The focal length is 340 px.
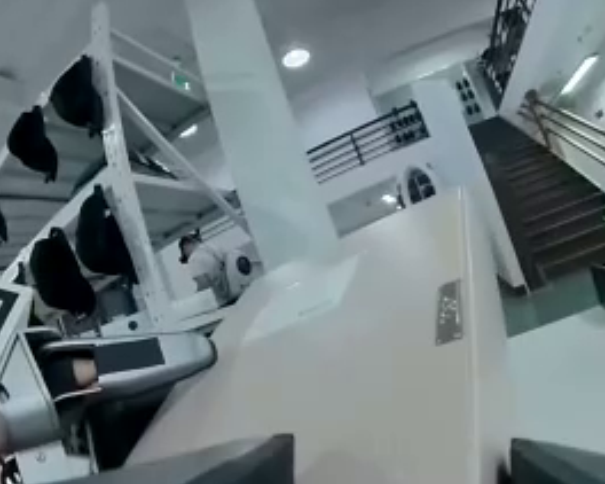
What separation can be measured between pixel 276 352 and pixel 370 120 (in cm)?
677.1

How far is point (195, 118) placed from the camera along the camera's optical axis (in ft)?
4.972

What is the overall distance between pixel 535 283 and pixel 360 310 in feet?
10.143

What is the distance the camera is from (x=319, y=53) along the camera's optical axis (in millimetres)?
6296

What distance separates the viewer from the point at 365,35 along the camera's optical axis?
600.4 cm

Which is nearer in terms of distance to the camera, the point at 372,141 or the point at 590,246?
the point at 590,246

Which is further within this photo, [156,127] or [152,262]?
[156,127]

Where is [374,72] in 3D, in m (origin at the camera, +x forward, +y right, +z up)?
(6.390, 1.277, 3.351)

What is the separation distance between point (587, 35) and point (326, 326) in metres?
5.213

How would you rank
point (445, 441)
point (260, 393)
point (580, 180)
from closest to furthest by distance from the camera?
1. point (445, 441)
2. point (260, 393)
3. point (580, 180)

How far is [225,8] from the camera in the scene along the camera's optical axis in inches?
54.05

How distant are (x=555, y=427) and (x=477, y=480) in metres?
0.315

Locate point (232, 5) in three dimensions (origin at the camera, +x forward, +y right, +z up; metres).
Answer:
(1.380, -0.339, 0.997)

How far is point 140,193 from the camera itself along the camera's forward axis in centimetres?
106.3

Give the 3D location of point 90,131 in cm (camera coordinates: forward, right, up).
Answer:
(90.5, -57.9, 29.5)

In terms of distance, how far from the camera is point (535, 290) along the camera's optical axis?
2.516 m

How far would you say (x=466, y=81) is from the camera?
19.293ft

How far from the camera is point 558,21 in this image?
275.2 centimetres

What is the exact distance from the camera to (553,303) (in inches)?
83.31

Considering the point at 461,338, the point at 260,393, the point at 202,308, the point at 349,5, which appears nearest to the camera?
the point at 461,338

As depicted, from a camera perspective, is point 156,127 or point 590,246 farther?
point 590,246

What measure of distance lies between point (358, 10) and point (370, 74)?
1.227 meters

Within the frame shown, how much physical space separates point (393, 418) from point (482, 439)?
29mm
